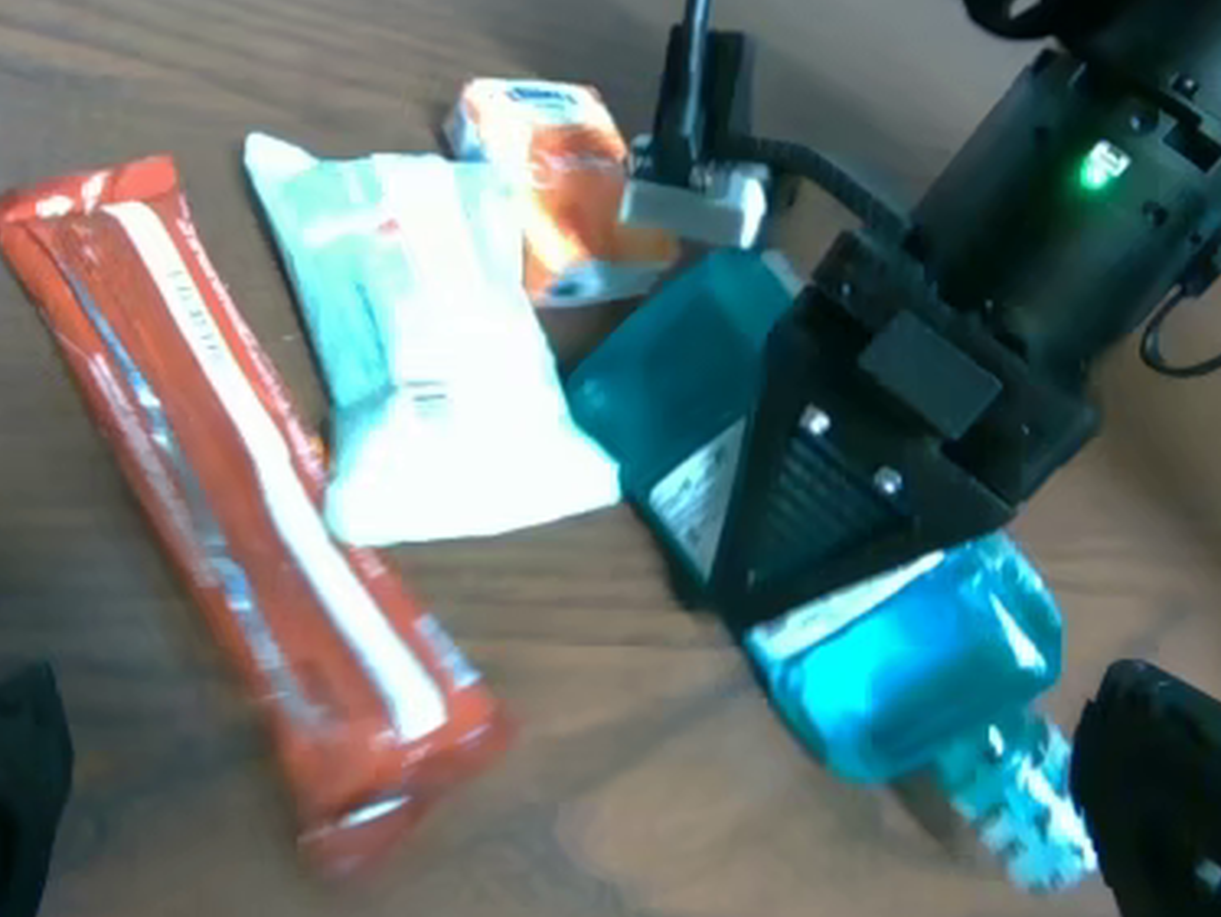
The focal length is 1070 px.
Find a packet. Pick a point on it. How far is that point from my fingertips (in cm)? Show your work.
Where the fingertips would meet: at (553, 723), depth ≈ 9.5 cm
Packet: at (386, 726), depth ≈ 22.6 cm
Ahead = object depth - fingertip depth = 22.6 - 9.5 = 13.1 cm
Right of the fingertips ≈ -3.7 cm
Down from the fingertips ≈ 4.7 cm
Distance = √(ahead² + right² + down²) = √(13.1² + (-3.7)² + 4.7²) = 14.4 cm
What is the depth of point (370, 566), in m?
0.247
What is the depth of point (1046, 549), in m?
0.377
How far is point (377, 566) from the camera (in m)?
0.248
